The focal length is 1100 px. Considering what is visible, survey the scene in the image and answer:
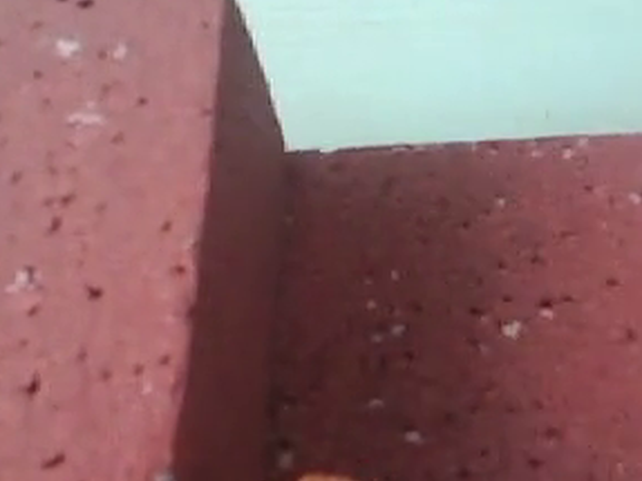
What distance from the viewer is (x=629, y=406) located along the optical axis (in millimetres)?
163

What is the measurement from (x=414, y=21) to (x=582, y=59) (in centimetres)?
4.2

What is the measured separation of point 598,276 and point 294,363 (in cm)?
4.9

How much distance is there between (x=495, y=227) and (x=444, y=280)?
0.01 m

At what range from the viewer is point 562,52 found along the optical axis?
26.4 cm

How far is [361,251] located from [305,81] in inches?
3.90

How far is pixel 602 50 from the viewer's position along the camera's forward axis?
0.26 meters

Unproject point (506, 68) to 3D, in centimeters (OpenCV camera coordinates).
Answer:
(4.4, -4.1, 26.4)

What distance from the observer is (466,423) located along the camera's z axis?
0.17 metres

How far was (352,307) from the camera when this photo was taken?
176 millimetres

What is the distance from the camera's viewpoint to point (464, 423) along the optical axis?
16.5cm

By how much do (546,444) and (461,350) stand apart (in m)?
0.02

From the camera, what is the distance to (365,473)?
0.16 metres

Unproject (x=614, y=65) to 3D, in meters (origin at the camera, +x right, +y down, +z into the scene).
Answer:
(0.068, -0.041, 0.261)

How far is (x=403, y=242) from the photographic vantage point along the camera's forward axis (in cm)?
18.0

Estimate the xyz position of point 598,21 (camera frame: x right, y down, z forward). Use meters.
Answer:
(0.066, -0.052, 0.268)

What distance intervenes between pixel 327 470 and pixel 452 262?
0.128 feet

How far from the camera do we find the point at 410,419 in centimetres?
16.6

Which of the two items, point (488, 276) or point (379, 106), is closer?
point (488, 276)
